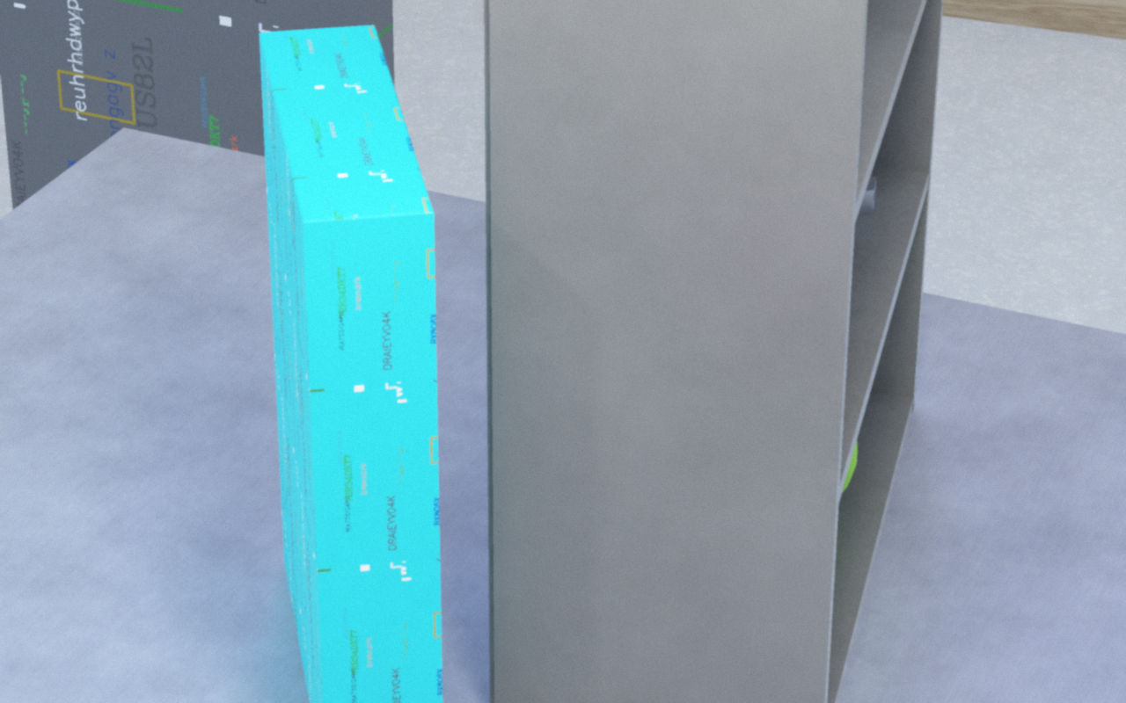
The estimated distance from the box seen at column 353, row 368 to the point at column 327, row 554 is 0.1 m.
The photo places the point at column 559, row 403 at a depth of 1.4 m.
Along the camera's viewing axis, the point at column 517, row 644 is 1.4 m out.
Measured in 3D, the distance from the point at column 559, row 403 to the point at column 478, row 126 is 2.7 m.
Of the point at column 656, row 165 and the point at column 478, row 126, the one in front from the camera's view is the point at column 656, row 165.
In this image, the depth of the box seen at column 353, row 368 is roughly 1.3 m.
